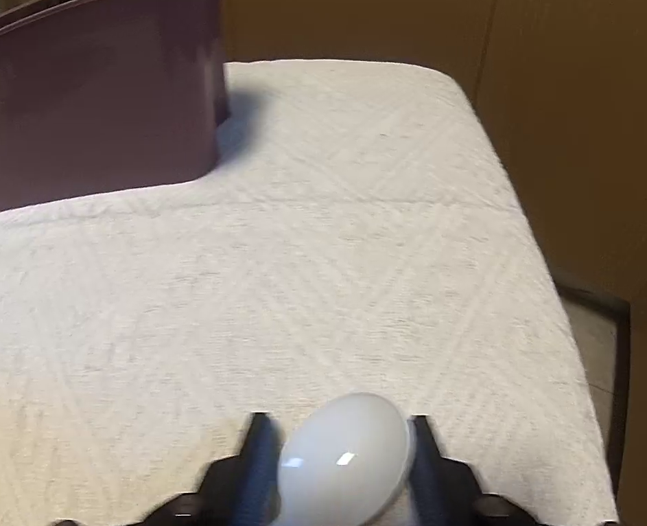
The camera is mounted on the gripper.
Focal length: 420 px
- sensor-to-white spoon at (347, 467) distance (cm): 10.4
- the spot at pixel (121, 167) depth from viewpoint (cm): 19.2
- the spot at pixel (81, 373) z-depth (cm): 13.6
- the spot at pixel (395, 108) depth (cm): 25.5
